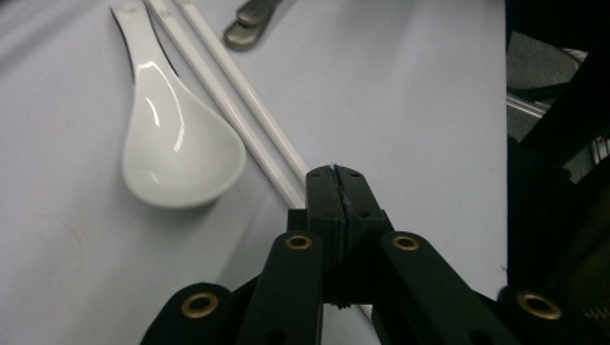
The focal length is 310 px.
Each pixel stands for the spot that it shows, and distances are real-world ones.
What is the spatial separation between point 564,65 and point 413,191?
4.719ft

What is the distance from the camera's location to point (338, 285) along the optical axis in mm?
76

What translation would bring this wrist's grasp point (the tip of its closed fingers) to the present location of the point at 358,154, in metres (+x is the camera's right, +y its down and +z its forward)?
(0.016, -0.016, 0.035)

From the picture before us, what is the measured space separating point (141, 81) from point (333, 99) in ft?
0.304

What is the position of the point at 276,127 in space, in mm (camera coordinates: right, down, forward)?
(-13, -21, 147)

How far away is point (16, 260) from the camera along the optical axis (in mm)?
105

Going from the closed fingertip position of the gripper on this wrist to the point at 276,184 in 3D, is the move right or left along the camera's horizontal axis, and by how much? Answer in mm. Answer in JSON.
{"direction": "left", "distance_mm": 22}

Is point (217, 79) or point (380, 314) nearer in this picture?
point (380, 314)

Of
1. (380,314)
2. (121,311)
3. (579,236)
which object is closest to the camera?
(380,314)

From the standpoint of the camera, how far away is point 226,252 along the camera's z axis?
0.387 feet

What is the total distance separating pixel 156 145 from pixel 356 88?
10.4 centimetres

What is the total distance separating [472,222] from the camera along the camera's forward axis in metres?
0.142

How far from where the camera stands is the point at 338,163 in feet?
0.475

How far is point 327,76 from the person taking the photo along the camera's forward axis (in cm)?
17.0

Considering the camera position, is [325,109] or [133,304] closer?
[133,304]

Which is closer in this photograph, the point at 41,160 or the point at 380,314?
the point at 380,314

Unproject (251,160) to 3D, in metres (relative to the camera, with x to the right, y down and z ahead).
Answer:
(-0.024, -0.005, 0.138)

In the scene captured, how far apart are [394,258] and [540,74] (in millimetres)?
1390

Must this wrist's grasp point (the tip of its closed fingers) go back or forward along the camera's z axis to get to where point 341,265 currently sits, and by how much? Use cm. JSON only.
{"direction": "back", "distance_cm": 3.9}

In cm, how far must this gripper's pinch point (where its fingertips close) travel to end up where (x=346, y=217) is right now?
3.9

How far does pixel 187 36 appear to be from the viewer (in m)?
0.167

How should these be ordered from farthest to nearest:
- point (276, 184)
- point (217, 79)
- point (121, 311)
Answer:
point (217, 79) → point (276, 184) → point (121, 311)

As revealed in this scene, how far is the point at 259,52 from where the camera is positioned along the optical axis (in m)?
0.170

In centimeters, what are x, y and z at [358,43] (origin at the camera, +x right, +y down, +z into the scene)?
(3.2, -7.8, 18.7)

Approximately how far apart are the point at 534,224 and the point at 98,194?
278mm

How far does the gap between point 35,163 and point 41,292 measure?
0.051 metres

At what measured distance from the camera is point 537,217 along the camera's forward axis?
0.772 ft
